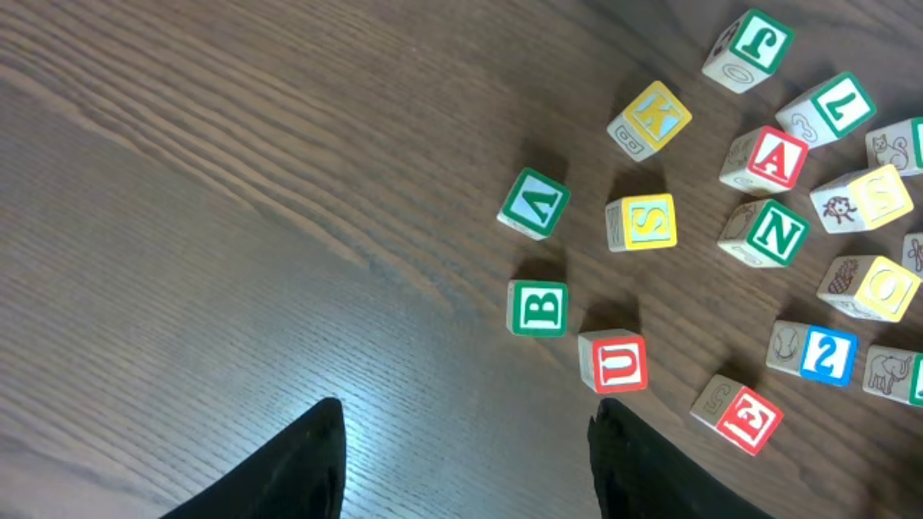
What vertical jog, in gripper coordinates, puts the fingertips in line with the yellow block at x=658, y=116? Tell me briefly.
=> Move 0.029 m up.
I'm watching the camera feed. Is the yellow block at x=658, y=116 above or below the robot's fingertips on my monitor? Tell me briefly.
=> In the image, the yellow block at x=658, y=116 is above the robot's fingertips.
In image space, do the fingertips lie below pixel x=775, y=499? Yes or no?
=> No.
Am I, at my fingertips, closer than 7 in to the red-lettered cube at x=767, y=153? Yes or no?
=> No
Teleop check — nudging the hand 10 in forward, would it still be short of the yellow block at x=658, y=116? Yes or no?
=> No
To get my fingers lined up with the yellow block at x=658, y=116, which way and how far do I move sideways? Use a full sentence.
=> Laterally, the yellow block at x=658, y=116 lies away from the gripper tips by 0.110 m right.
